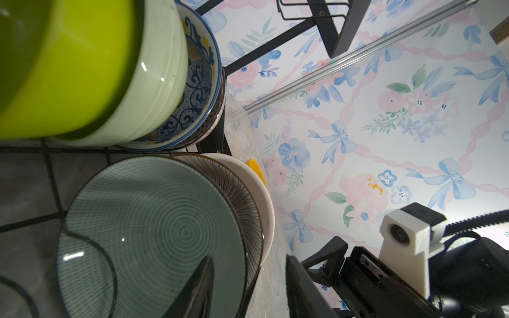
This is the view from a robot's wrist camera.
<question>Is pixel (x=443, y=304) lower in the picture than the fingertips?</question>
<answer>Yes.</answer>
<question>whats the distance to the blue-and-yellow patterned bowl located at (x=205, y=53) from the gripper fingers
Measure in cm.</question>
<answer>Close to 14.7 cm.</answer>
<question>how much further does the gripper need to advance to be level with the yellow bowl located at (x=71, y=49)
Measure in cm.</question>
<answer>About 0.6 cm along the axis.</answer>
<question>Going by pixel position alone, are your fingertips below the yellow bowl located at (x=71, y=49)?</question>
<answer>Yes.</answer>
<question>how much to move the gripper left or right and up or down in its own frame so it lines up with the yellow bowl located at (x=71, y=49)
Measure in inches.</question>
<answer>The sideways and vertical offset from the gripper's axis to the yellow bowl located at (x=71, y=49) is 2.3 in left and 3.6 in up.</answer>
